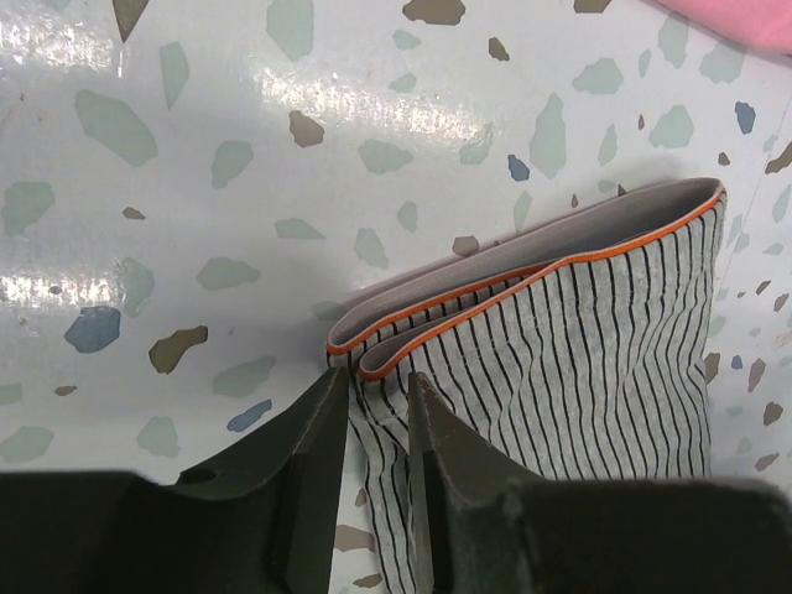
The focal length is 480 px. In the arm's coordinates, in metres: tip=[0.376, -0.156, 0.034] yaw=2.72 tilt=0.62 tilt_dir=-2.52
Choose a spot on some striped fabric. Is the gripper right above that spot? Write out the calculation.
Striped fabric: pixel (564, 355)
Going straight down, the gripper lands at: (368, 368)
Offset right in the image ≈ 0.081 m
Offset up in the image ≈ -0.010 m (measured parallel to the ground, though from here the point appears above the landing spot)
Image right, in the arm's axes = (cos(yaw), sin(yaw)) = (cos(2.72), sin(2.72)) = (-0.912, 0.409)
Image up, in the arm's axes = (-sin(yaw), cos(yaw)) = (-0.409, -0.912)
Move = offset right * image right + offset up * image up = 0.081 * (-0.912, 0.409) + (-0.010) * (-0.409, -0.912) = (-0.070, 0.042) m
Target = tip + move = (0.376, -0.156) + (-0.070, 0.042) = (0.306, -0.114) m
Distance to move = sqrt((-0.070)^2 + 0.042^2) = 0.082 m
Lined up (within 0.02 m)? 0.082 >= 0.02, so no
